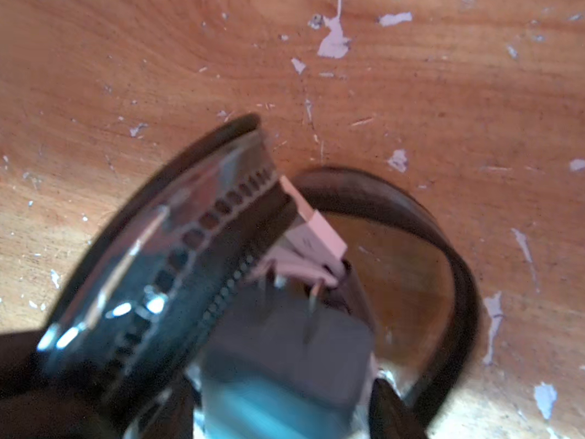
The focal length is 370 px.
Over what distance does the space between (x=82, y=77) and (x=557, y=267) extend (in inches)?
7.29

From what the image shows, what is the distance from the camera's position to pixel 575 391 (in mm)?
115

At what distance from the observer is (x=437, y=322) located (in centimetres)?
12.4

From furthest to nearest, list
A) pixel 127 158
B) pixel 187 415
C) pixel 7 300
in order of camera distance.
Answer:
pixel 7 300 → pixel 127 158 → pixel 187 415

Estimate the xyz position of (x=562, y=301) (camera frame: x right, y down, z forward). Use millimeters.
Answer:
(80, 22, 114)

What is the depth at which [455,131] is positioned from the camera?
116 millimetres

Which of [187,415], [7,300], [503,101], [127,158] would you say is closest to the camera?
[187,415]

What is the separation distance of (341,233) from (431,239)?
0.029 meters

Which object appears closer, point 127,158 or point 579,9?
point 579,9

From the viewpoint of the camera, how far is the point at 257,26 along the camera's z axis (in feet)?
0.422

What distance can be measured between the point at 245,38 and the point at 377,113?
0.179ft

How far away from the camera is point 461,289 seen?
12.1 cm

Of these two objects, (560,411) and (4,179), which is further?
(4,179)

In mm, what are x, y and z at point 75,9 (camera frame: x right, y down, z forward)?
(-92, -83, 149)

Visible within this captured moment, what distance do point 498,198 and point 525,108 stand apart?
0.026 m

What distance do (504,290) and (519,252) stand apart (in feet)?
0.039

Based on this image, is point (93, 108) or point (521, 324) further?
point (93, 108)

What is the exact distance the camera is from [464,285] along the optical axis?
0.394 ft

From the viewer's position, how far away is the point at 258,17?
0.128 m

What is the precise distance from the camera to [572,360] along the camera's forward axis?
115 millimetres

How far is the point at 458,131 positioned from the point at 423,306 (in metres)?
0.054

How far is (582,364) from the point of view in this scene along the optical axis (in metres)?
0.114

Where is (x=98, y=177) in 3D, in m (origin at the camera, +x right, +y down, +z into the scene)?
(-0.082, -0.017, 0.154)
